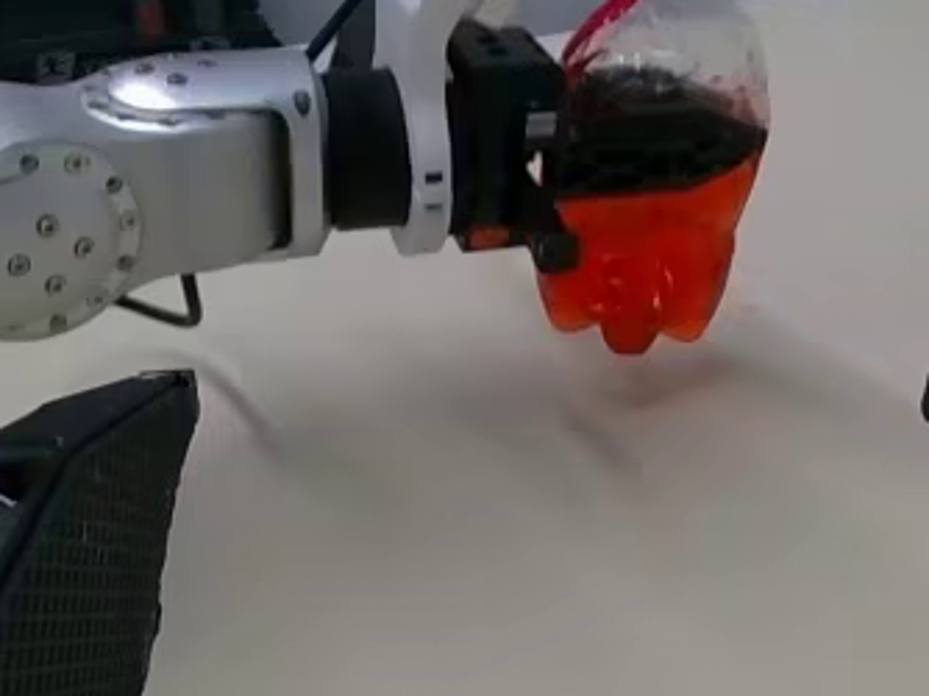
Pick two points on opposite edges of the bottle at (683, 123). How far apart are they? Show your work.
Physical span ≈ 6.3 cm
Edges: (566, 102), (766, 138)
Apparent span = √((766 − 566)² + (138 − 102)²) = 203 px
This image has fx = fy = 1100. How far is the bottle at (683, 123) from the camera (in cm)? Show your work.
Distance from the camera = focal length × physical span / apparent span = 1100 × 6.3 / 203 = 34.1 cm
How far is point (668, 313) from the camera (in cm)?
35.8
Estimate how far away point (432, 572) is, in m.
0.32
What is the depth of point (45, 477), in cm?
7.3
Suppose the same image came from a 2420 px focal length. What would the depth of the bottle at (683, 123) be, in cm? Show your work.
Distance from the camera = focal length × physical span / apparent span = 2420 × 6.3 / 203 = 75.1 cm
